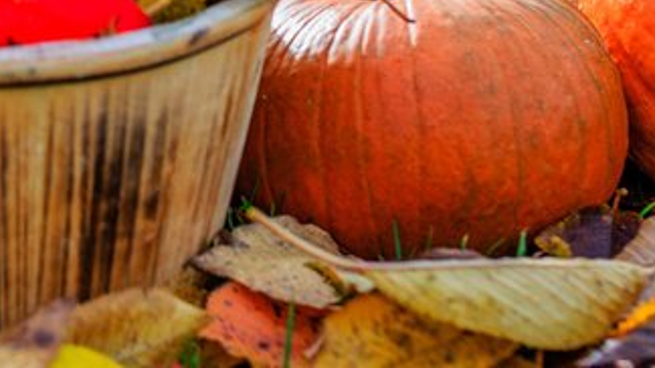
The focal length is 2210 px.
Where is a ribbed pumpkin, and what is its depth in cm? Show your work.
Pixel: (433, 108)
Edges: (255, 108), (623, 108)
Span in pixels = 623 - 255 = 368 px
Physical span ≈ 20.2 cm
Depth = focal length * physical span / span in pixels = 2210 * 20.2 / 368 = 121.3 cm
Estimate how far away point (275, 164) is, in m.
1.239
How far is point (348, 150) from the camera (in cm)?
121.0
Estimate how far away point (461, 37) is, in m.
1.216
